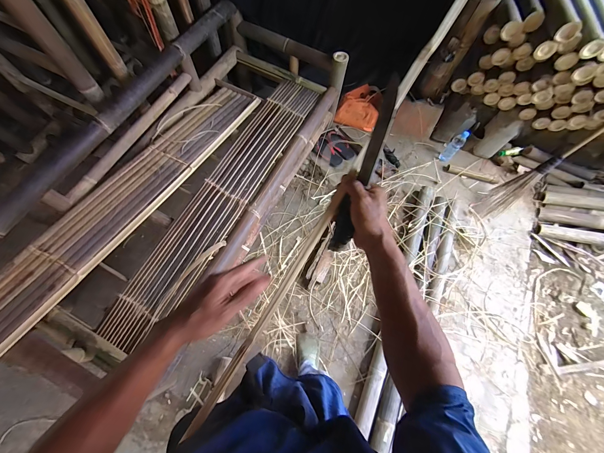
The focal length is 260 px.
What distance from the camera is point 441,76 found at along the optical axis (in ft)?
4.166

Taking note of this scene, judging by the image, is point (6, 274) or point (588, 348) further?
point (588, 348)

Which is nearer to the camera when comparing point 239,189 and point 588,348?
point 239,189

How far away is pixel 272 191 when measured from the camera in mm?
1176

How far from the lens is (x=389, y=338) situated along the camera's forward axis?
37.6 cm

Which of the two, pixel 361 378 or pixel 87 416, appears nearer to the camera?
pixel 87 416

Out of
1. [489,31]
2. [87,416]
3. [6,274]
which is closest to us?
[87,416]

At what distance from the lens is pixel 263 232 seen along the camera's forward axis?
4.668 ft

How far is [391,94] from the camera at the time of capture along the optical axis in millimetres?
367

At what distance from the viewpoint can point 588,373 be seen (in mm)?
1227

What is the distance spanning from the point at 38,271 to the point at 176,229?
1.480 feet

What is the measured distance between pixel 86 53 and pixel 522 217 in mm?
2568

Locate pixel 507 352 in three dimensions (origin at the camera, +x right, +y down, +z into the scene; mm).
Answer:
(980, 598, 1243)

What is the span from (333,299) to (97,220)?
1.062 metres

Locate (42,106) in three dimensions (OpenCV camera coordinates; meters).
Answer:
(-1.314, -0.608, 1.319)

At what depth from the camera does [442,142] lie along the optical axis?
157.9 centimetres

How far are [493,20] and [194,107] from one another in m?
1.350

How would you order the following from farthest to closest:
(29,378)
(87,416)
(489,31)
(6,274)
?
(29,378) > (489,31) > (6,274) > (87,416)

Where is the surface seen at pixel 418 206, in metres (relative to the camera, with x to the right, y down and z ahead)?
(0.633, -0.110, 1.415)

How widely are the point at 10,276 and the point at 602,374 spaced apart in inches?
98.40

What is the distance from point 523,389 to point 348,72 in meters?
1.893

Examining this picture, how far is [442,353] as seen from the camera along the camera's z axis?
32.9cm

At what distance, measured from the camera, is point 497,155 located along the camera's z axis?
61.32 inches
